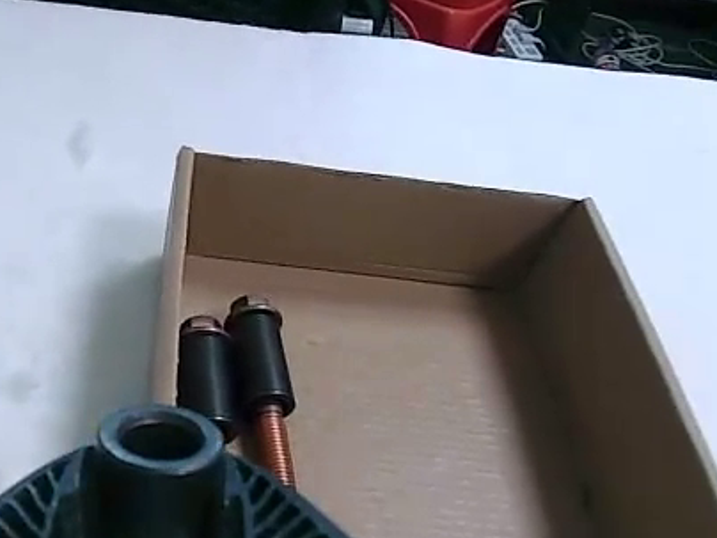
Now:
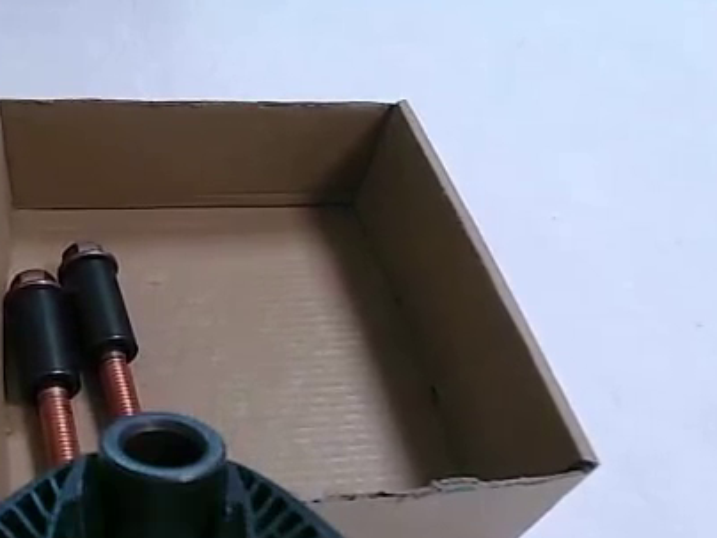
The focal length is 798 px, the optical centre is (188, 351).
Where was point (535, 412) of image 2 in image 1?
[704, 535]
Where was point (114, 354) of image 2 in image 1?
[272, 408]
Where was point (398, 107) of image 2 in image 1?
[582, 204]
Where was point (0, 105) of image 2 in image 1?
[196, 158]
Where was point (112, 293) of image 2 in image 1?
[275, 349]
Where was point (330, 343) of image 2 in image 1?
[482, 428]
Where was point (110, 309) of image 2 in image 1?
[272, 364]
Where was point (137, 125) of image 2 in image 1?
[319, 191]
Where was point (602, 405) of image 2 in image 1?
out of view
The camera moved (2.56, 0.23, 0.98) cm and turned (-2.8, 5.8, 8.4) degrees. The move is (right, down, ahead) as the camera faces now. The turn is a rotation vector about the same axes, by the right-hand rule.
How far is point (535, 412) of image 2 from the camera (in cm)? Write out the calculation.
Same point in image 1: (704, 535)
Lens distortion: small
Without the rotation = (704, 535) rotated by (2.8, -5.8, -8.4) degrees = (610, 419)
Parallax in x = 610 - 535 = 75 px
Pixels from centre = 610 - 188 = 422 px
Depth = (focal length · move right - pixels from centre · move ahead) / parallax = (798 · 2.56 - 422 · 0.98) / 75 = (2042.88 - 413.56) / 75 = 1629.32 / 75 = 21.7 cm
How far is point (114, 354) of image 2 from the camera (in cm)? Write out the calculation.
Same point in image 1: (272, 408)
Lens distortion: small
Without the rotation = (272, 408) rotated by (2.8, -5.8, -8.4) degrees = (196, 362)
Parallax in x = 196 - 114 = 82 px
Pixels from centre = 196 - 188 = 8 px
Depth = (focal length · move right - pixels from centre · move ahead) / parallax = (798 · 2.56 - 8 · 0.98) / 82 = (2042.88 - 7.84) / 82 = 2035.04 / 82 = 24.8 cm
